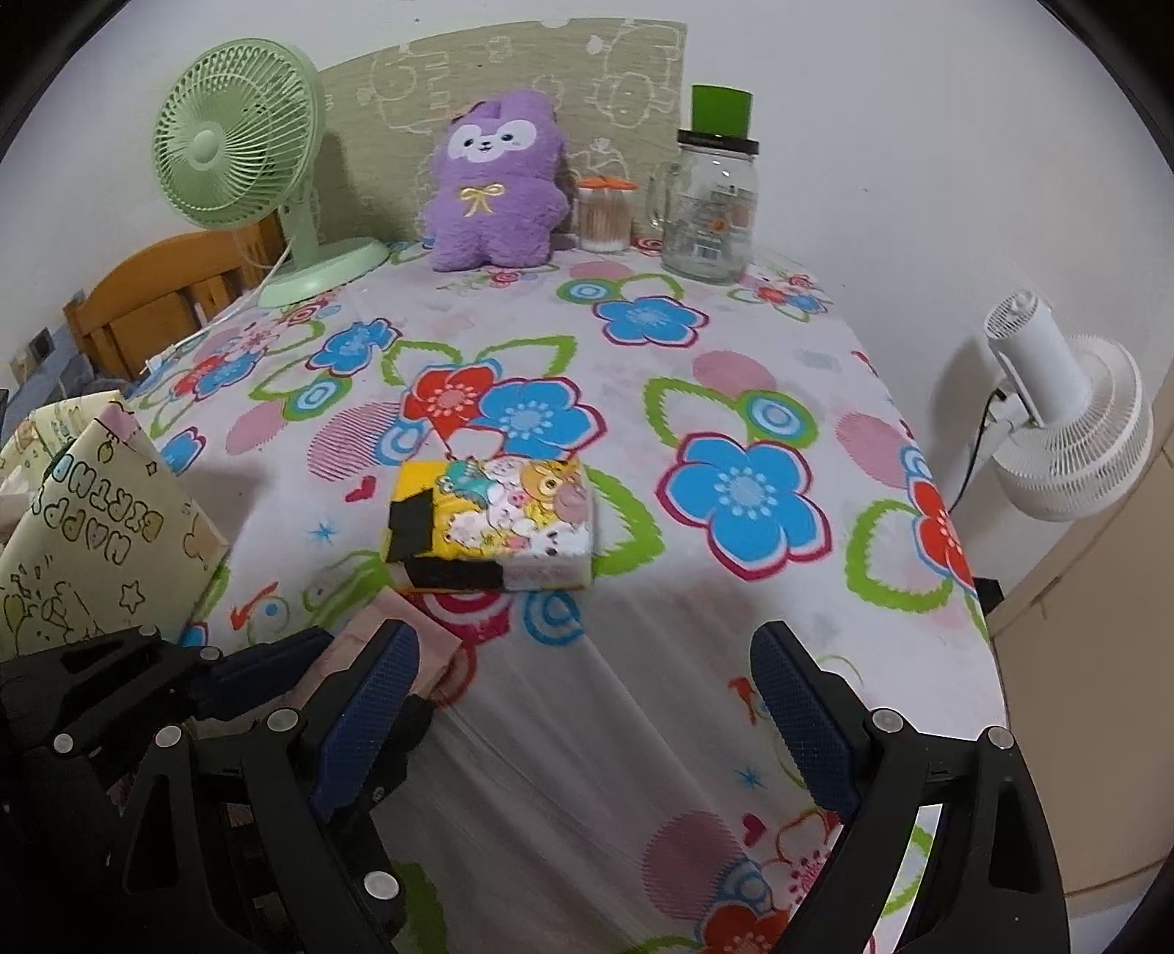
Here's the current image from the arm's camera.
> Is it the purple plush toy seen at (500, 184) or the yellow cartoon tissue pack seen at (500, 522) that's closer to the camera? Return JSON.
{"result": "yellow cartoon tissue pack"}
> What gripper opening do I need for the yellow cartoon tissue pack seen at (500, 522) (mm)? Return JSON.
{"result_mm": 50}
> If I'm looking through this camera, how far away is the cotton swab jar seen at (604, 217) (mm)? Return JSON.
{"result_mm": 390}
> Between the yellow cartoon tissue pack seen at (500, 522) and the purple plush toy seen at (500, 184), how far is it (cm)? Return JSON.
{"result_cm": 35.7}
